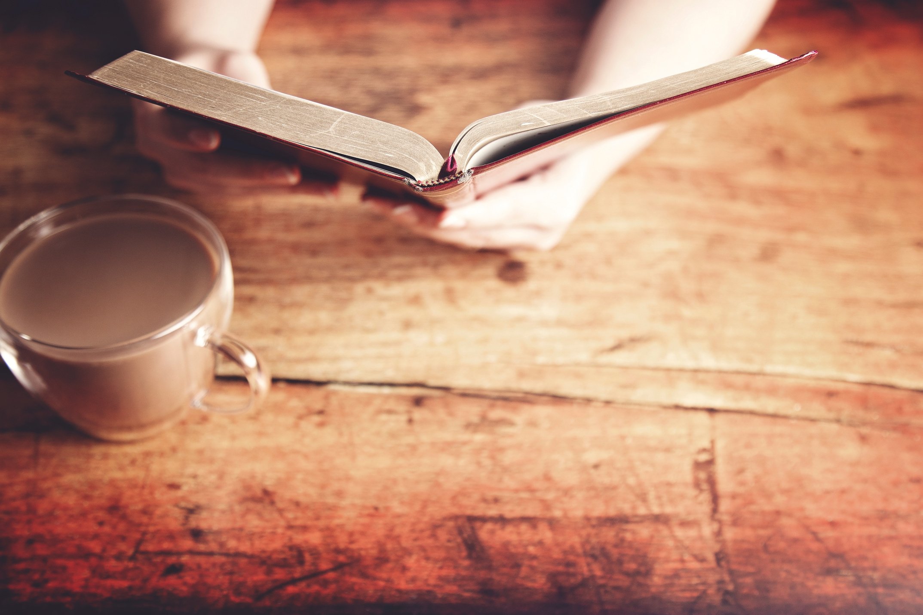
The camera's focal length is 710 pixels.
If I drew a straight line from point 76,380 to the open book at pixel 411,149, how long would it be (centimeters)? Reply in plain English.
approx 17 cm
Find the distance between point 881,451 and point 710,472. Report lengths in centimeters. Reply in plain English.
approx 9 cm
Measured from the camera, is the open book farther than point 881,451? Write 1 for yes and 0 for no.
0
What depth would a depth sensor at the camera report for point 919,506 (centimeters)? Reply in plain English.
Point 919,506 sits about 35 cm away.
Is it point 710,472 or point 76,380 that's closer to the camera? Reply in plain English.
It looks like point 76,380 is nearer.
